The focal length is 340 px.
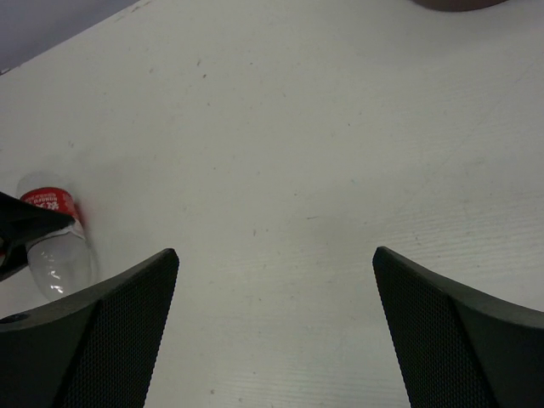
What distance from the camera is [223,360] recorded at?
322 millimetres

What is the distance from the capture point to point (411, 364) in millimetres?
110

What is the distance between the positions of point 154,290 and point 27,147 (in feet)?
2.07

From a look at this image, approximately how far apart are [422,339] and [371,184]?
21.3 centimetres

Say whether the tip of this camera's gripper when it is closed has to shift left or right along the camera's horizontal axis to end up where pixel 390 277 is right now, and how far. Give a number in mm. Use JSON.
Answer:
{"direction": "right", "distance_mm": 45}

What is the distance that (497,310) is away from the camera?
77 mm

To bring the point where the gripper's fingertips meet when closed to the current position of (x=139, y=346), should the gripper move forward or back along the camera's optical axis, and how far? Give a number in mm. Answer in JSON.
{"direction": "back", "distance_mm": 42}

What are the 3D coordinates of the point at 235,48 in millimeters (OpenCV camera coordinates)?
(-54, -203, 420)

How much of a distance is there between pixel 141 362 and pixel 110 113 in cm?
48.6

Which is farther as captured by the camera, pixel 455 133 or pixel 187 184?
pixel 187 184

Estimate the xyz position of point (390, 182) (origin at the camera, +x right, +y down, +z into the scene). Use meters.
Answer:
(0.098, -0.024, 0.294)

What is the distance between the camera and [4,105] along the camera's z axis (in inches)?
26.41

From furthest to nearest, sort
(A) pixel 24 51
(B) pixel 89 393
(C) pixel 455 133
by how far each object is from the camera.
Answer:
(A) pixel 24 51, (C) pixel 455 133, (B) pixel 89 393

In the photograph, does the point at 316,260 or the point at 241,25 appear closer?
the point at 316,260

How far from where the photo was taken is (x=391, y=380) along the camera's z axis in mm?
256

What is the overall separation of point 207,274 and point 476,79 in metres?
0.31

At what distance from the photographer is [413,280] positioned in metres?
0.11

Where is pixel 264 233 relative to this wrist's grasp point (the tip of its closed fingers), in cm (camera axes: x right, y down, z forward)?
(-1.3, 0.6, 18.7)

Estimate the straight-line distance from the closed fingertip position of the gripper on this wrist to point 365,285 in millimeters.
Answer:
159

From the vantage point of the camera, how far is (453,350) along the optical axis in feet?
0.28

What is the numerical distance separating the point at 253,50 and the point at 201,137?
0.405ft

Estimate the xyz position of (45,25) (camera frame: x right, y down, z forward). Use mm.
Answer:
(-451, -356, 638)

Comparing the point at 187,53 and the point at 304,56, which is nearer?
the point at 304,56

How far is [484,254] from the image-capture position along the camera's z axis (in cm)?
25.0

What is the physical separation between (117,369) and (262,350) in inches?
9.15

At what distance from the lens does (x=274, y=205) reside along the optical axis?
0.34m

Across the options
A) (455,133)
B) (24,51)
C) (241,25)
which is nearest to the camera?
(455,133)
